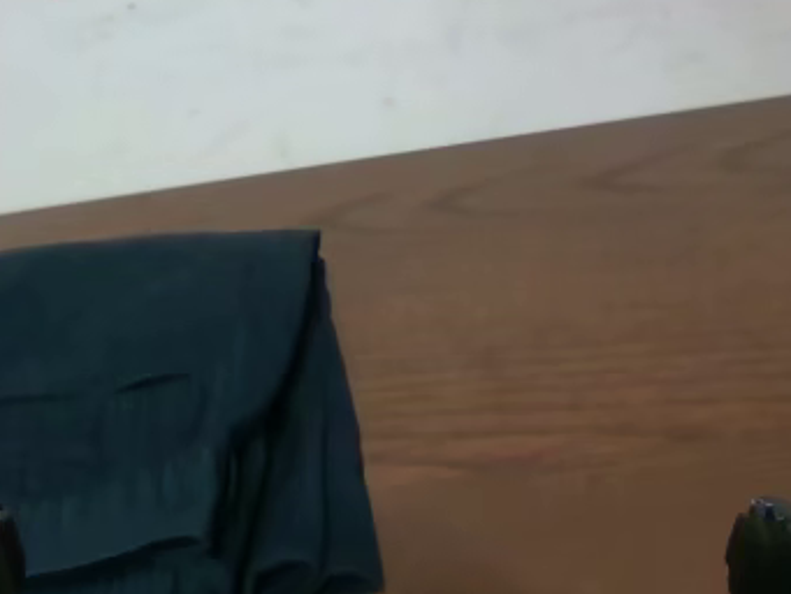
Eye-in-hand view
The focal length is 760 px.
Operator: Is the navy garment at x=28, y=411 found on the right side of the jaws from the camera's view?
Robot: Nope.
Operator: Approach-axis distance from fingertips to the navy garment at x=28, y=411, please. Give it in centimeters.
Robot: Approx. 17.9 cm.
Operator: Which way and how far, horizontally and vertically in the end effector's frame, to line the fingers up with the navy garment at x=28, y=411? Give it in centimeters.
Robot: 14.3 cm to the left, 11.4 cm down.
